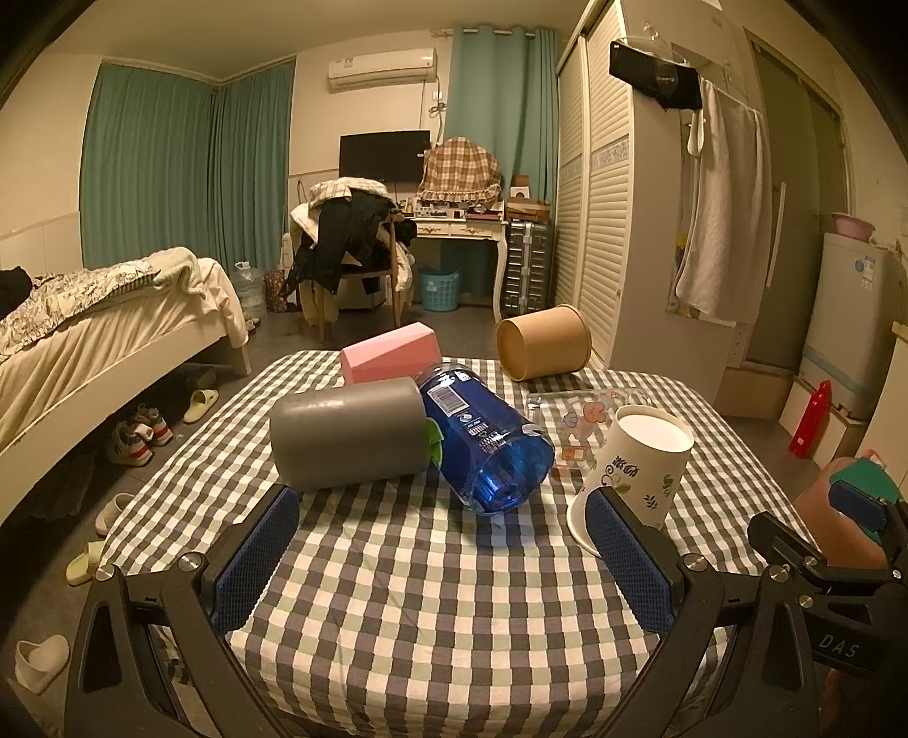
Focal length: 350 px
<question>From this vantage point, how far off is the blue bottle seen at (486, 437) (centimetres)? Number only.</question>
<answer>19.8</answer>
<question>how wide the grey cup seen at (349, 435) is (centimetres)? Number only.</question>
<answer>6.6</answer>
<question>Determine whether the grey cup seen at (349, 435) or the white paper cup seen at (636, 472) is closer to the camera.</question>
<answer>white paper cup</answer>
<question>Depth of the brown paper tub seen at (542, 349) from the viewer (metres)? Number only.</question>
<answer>0.372</answer>
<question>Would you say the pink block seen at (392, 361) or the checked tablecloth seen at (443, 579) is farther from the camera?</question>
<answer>pink block</answer>
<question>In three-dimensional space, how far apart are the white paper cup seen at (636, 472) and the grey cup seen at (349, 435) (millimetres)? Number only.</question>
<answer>170</answer>
